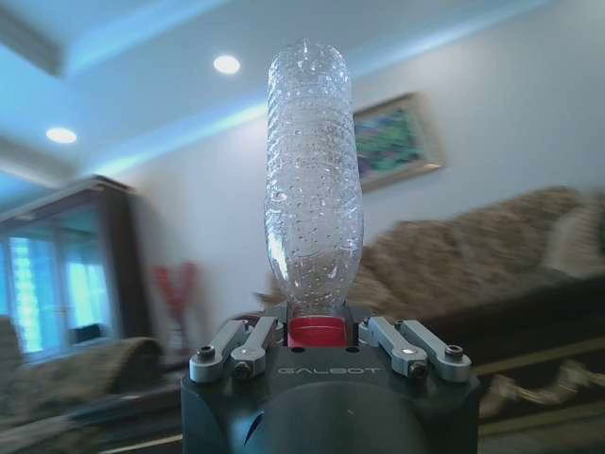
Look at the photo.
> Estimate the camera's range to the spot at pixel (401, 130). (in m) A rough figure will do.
2.3
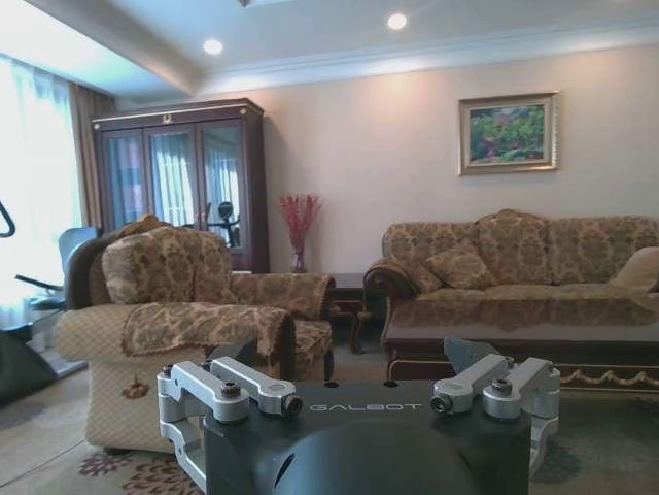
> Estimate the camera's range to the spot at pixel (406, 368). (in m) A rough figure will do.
1.6
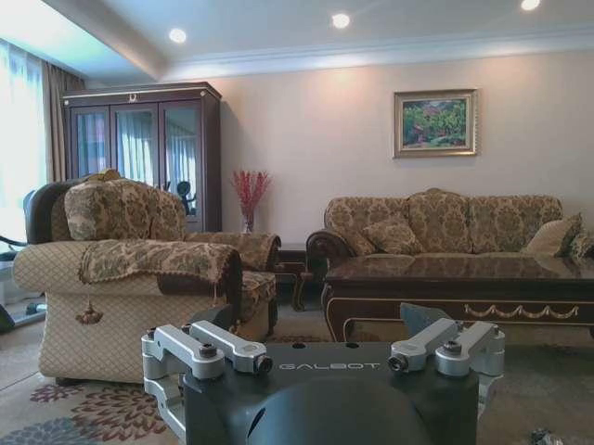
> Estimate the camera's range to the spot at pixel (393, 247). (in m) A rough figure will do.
3.0
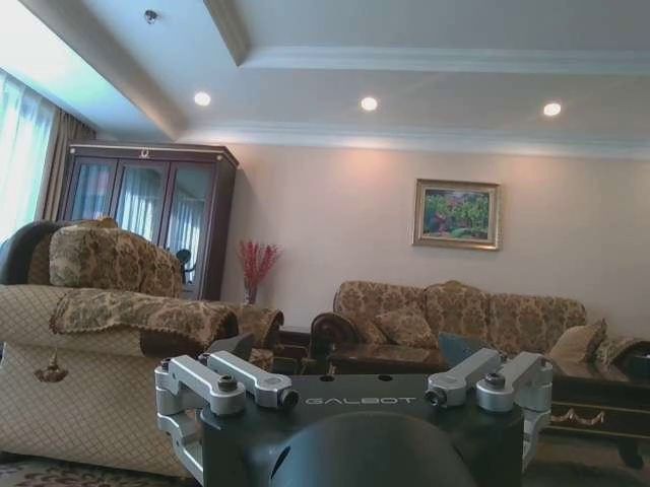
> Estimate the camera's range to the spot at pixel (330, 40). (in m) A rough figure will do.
2.9
